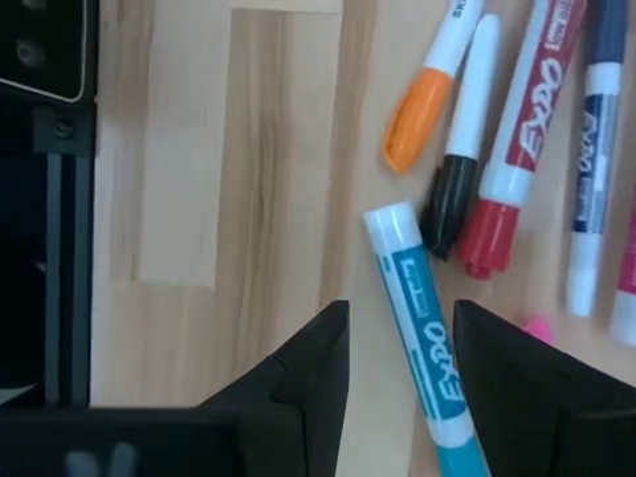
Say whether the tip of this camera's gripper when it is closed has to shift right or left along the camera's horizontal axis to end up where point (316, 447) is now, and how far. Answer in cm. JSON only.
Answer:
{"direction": "left", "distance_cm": 2.2}

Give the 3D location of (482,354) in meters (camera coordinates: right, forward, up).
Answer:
(0.033, 0.081, -0.023)

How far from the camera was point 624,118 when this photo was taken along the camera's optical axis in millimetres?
147

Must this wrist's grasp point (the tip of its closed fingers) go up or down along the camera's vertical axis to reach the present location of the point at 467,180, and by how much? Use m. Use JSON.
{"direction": "up", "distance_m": 0.040}

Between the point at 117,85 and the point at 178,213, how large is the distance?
57 mm

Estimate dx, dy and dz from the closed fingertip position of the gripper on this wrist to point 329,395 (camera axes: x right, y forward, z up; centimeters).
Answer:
(-2.0, -3.3, -0.8)

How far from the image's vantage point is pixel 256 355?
18.2 centimetres

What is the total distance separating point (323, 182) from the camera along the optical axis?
17.0 centimetres

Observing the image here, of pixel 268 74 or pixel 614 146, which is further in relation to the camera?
pixel 268 74

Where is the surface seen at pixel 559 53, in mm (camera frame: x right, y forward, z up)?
(80, 134, 61)

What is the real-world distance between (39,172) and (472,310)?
18.5cm

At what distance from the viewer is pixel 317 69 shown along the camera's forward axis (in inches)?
6.55

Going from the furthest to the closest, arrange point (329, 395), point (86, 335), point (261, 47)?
point (86, 335) → point (261, 47) → point (329, 395)

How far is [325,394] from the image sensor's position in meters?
0.07

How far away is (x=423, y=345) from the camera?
0.15 metres

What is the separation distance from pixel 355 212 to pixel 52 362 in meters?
0.15

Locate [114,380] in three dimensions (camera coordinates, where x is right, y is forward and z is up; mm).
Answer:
(-87, 195, -62)

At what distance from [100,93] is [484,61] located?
151mm

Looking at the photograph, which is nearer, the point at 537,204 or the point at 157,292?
the point at 537,204

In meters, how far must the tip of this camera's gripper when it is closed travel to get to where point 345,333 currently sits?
0.02

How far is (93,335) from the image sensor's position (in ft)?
0.64

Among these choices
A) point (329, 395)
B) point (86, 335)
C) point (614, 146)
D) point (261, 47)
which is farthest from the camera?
point (86, 335)

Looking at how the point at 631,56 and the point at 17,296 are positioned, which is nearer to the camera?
the point at 631,56

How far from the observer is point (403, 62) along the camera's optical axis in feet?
0.53

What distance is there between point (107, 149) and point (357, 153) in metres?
0.10

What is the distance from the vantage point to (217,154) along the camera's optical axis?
177 millimetres

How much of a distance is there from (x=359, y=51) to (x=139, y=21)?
89mm
